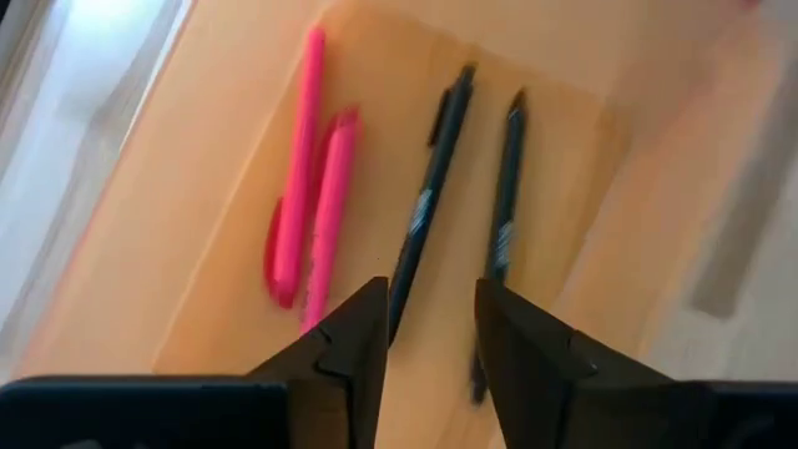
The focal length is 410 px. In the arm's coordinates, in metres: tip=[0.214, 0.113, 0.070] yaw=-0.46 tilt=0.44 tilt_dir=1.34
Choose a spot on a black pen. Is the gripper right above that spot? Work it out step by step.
Black pen: at (455, 99)
Spot straight below the gripper: (443, 282)
Error right in the picture ≈ 0.007 m
Error up in the picture ≈ 0.086 m
Picture right, in the arm's axes = (cos(yaw), sin(yaw)) = (cos(-0.46), sin(-0.46)) = (0.896, -0.444)
Picture up, in the arm's axes = (-sin(yaw), cos(yaw)) = (0.444, 0.896)
Move = error right * picture right + error up * picture up = 0.007 * (0.896, -0.444) + 0.086 * (0.444, 0.896) = (0.044, 0.074) m
Goal = tip + move = (0.214, 0.113) + (0.044, 0.074) = (0.258, 0.187) m
Distance to move = sqrt(0.044^2 + 0.074^2) = 0.086 m
Lined up (within 0.02 m)? 0.086 >= 0.02, so no
